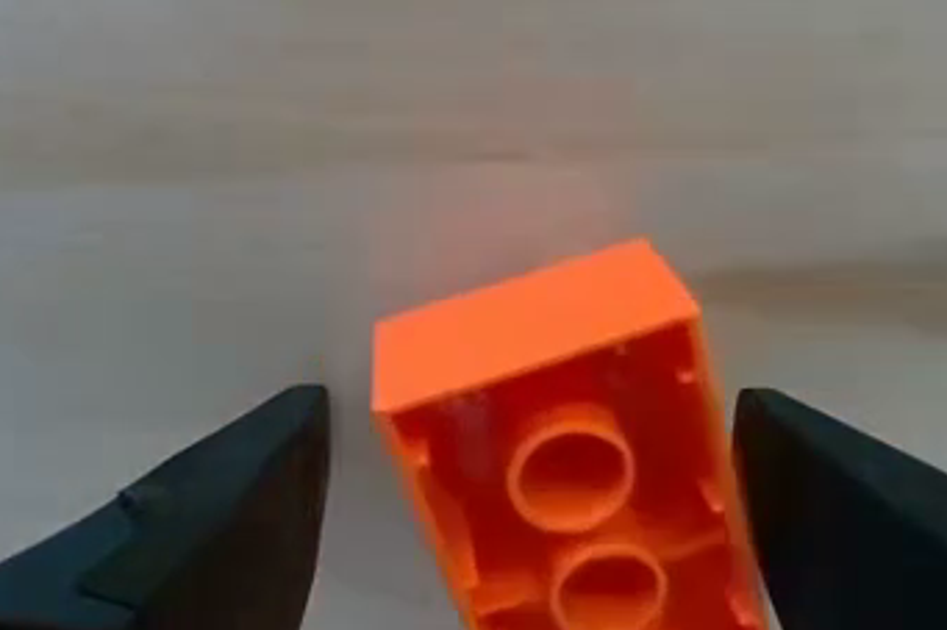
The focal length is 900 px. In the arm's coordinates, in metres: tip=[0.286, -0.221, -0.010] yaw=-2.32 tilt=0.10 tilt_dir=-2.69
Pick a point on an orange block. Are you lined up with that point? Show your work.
Orange block: pixel (548, 417)
Where the gripper would land: (547, 431)
Gap right in the image ≈ -0.004 m
Gap up in the image ≈ 0.013 m
Image right, in the arm's axes = (cos(yaw), sin(yaw)) = (cos(-2.32), sin(-2.32)) = (-0.681, -0.732)
Image up, in the arm's axes = (-sin(yaw), cos(yaw)) = (0.732, -0.681)
Move = gap right × image right + gap up × image up = -0.004 × (-0.681, -0.732) + 0.013 × (0.732, -0.681) = (0.012, -0.006) m
Target = tip + move = (0.286, -0.221) + (0.012, -0.006) = (0.298, -0.227) m
Distance to move = √(0.012² + (-0.006)²) = 0.013 m
Lined up (within 0.02 m)? 0.013 < 0.02, so yes
